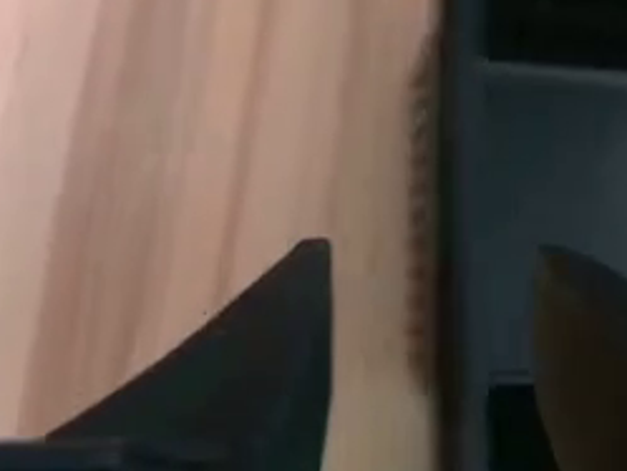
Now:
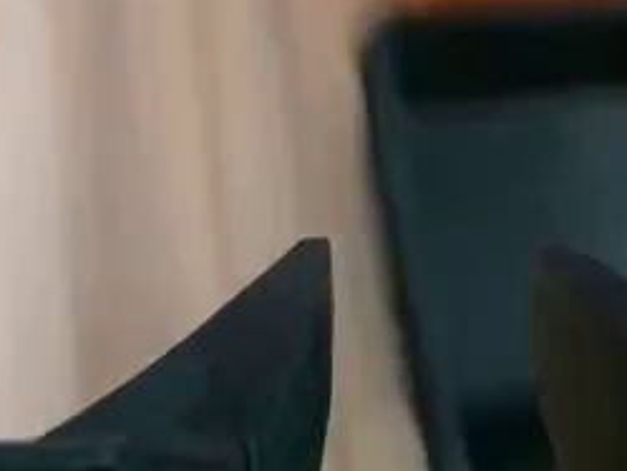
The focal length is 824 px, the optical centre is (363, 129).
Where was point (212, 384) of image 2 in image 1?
on the gripper
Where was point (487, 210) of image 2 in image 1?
[533, 181]
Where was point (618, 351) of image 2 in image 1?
on the gripper
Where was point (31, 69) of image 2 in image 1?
out of view
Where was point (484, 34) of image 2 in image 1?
out of view
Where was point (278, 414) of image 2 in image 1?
on the gripper
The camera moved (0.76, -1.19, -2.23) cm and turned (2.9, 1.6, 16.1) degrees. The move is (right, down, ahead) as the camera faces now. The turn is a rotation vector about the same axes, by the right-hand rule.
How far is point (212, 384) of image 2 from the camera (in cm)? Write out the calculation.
Match in image 1: it moves with the camera, so can't triangulate
Depth by eye ≈ 6.7 cm
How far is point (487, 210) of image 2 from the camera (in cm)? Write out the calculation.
Match in image 1: (533, 181)
Lens distortion: small
Corrected for the turn = (533, 181) rotated by (-2.9, -1.6, -16.1) degrees = (523, 176)
Disparity in x = 523 − 487 = 36 px
Pixels from centre = 523 − 363 = 160 px
Depth = (focal length × move right − pixels from centre × move ahead) ÷ disparity = (824 × 0.76 − 160 × (-2.23)) ÷ 36 = (626.24 − (-356.8)) ÷ 36 = 983.04 ÷ 36 = 27.3 cm
